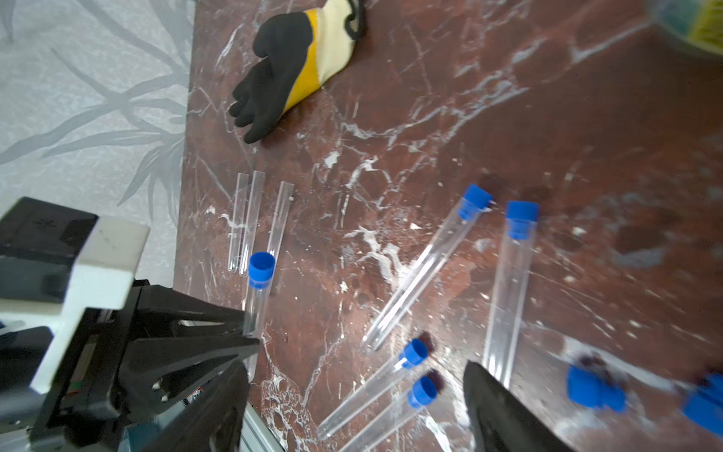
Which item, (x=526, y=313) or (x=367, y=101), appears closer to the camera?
(x=526, y=313)

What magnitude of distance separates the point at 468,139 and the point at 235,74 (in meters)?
0.424

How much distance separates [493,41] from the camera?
16.9cm

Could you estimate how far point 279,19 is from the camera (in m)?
0.299

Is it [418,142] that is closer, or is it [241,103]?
[418,142]

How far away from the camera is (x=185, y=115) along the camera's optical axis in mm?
663

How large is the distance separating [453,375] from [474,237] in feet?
0.307

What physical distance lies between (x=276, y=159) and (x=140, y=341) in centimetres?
24.2

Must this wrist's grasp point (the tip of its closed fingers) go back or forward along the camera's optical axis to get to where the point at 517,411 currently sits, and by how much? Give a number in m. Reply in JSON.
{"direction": "back", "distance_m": 0.026}

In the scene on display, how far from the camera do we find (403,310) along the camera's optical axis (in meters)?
0.209

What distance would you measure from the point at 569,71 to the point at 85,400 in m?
0.307

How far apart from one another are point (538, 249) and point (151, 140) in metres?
0.795

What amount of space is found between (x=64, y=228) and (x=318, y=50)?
25.5cm

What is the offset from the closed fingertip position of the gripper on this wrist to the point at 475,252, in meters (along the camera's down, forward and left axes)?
(-0.035, 0.078, -0.083)

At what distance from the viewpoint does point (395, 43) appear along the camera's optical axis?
0.220 metres

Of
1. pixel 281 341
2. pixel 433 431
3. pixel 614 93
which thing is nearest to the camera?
pixel 614 93

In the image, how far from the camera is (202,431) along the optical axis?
68 mm

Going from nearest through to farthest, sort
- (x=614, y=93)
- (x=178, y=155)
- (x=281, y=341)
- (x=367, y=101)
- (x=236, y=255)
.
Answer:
(x=614, y=93) → (x=367, y=101) → (x=281, y=341) → (x=236, y=255) → (x=178, y=155)

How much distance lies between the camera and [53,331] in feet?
0.377

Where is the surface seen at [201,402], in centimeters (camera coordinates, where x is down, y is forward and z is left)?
(4.7, 7.3, 4.3)

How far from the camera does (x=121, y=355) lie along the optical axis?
146mm

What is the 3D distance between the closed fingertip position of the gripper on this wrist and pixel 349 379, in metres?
0.175

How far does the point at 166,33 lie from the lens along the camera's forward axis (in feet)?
1.989

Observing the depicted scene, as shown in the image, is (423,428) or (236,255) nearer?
(423,428)

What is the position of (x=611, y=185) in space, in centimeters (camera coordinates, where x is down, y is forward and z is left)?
(-2.0, 13.1, -13.3)

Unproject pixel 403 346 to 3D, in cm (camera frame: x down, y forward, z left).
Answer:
(9.1, 20.8, -4.1)

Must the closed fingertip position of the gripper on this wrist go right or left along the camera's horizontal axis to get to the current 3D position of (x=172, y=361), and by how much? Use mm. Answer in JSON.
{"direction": "left", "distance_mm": 111}
